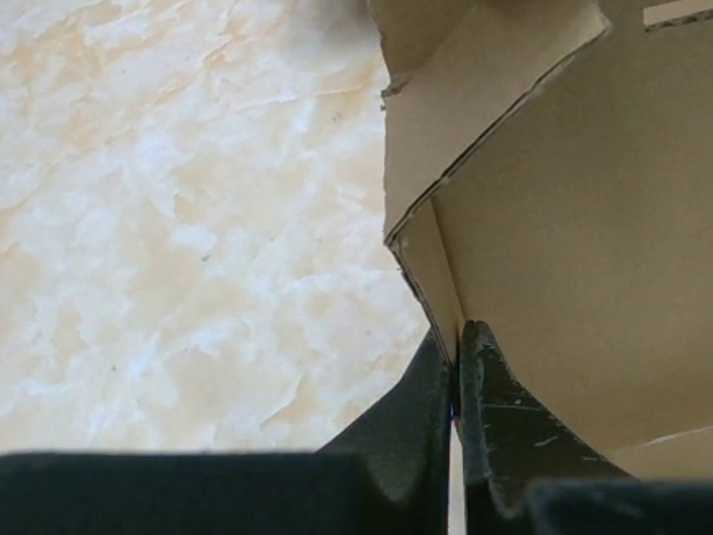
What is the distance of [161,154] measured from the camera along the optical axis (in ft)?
1.307

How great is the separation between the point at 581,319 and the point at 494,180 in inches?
2.51

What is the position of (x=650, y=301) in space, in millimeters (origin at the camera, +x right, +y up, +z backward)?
(74, -9, -170)

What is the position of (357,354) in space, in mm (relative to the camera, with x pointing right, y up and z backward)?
(1, -37, -308)

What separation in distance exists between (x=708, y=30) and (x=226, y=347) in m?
0.259

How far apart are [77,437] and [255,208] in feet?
0.423

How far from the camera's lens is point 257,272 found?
0.343 m

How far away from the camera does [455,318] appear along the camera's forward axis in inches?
5.68

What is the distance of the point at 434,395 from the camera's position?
4.05 inches

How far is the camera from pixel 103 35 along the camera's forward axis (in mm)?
466

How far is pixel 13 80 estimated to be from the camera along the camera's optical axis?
463mm

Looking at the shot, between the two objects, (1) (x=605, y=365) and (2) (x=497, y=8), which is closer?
(2) (x=497, y=8)

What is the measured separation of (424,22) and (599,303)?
96mm

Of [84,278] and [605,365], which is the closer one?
[605,365]

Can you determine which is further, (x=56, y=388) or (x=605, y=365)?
(x=56, y=388)

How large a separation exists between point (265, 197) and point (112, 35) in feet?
0.597

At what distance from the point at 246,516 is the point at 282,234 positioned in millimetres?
319

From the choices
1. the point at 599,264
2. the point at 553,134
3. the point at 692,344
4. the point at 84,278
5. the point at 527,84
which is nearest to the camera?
the point at 527,84

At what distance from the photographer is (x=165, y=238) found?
36.7cm

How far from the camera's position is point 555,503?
0.032 metres

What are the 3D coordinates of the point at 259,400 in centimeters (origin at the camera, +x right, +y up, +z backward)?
(-4.0, -5.6, -30.9)

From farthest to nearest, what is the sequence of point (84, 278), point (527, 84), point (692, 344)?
point (84, 278) > point (692, 344) > point (527, 84)

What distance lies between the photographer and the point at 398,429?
0.090 metres
